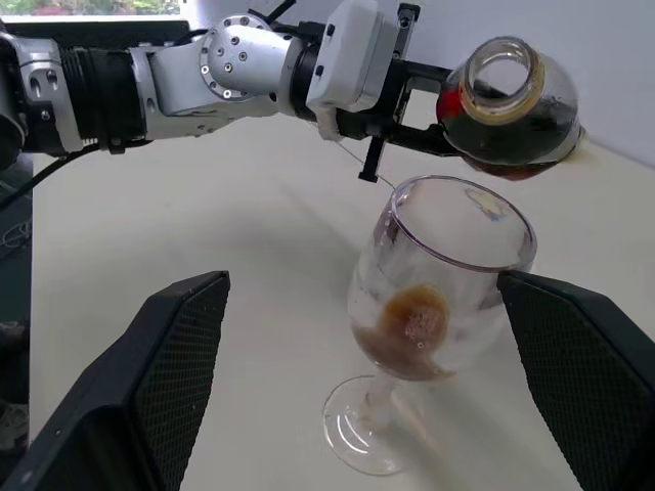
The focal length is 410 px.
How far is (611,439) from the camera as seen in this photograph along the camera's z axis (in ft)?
0.212

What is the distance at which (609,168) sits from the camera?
0.558 meters

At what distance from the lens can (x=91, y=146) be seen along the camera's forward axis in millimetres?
266

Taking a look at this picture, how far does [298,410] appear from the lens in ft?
0.859

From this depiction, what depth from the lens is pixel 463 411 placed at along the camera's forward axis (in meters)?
0.268

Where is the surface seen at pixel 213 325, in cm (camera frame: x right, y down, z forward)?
(-2.4, 1.8, 9.0)

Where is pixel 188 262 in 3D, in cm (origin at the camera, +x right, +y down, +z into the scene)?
(-11.9, 1.4, 36.0)

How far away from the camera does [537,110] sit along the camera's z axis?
157mm

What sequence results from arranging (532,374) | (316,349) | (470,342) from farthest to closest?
(316,349), (470,342), (532,374)

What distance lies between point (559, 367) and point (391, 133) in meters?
0.179

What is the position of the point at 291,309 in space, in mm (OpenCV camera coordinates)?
(-25, 51, 327)

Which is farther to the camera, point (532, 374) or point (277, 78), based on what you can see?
point (277, 78)

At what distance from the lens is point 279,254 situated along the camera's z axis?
37.7 cm

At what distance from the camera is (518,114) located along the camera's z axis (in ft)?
0.520

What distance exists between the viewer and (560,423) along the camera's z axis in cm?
7.8

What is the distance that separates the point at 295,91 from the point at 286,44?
26mm

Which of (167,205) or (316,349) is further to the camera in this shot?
(167,205)

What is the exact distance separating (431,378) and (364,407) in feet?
0.367

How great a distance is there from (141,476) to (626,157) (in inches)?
28.88

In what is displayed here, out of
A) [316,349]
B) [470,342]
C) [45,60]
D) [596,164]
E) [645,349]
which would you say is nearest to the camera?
[645,349]

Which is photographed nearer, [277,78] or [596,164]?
[277,78]

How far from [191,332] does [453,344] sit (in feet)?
0.345

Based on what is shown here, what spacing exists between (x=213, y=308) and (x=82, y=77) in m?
0.219
